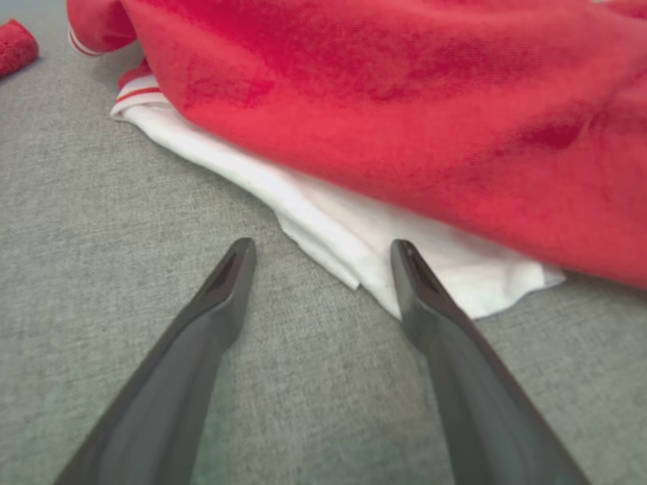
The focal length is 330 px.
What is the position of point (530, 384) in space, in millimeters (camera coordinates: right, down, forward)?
(54, 37, 86)

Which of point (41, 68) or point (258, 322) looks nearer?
point (258, 322)

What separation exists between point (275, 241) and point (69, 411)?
6.7 cm

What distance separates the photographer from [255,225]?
0.105 meters

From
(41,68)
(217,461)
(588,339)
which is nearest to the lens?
(217,461)

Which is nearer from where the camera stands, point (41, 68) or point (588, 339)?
point (588, 339)

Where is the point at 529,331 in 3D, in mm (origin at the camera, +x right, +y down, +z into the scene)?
(59, 25, 95)

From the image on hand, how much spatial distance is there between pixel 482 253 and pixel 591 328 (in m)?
0.036

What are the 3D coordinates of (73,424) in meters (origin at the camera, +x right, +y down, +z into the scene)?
(-0.058, 0.043, 0.074)

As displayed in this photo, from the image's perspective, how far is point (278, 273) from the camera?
0.097 m

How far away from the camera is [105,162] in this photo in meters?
0.115

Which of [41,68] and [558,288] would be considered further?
[41,68]

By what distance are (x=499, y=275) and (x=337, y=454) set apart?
0.067m

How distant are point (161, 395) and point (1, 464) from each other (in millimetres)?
49

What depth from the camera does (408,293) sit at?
85 mm

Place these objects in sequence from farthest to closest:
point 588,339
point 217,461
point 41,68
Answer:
1. point 41,68
2. point 588,339
3. point 217,461

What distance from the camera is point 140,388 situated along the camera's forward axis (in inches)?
2.35

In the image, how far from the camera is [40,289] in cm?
8.9

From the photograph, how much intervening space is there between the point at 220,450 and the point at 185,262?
0.163 ft

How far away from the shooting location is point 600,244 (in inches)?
3.67

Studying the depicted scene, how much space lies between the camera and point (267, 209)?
108 mm

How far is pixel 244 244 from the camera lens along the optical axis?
0.094 meters
